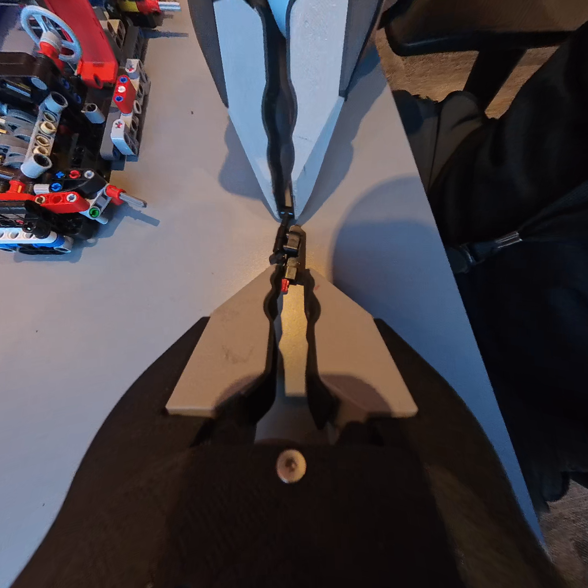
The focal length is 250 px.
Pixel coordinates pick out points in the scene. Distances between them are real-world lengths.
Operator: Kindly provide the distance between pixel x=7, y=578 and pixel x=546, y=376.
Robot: About 34.7 centimeters.
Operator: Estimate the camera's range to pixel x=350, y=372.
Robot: About 7.4 centimeters.
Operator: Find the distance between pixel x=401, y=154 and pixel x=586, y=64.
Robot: About 11.3 centimeters.
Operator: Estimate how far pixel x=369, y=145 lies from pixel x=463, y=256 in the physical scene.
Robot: About 11.9 centimeters.
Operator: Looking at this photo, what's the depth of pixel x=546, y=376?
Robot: About 19.4 centimeters.
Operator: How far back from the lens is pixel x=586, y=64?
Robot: About 15.2 centimeters.
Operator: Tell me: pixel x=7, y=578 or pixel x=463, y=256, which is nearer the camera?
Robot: Pixel x=7, y=578.
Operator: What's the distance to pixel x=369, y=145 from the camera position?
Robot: About 18.2 centimeters.
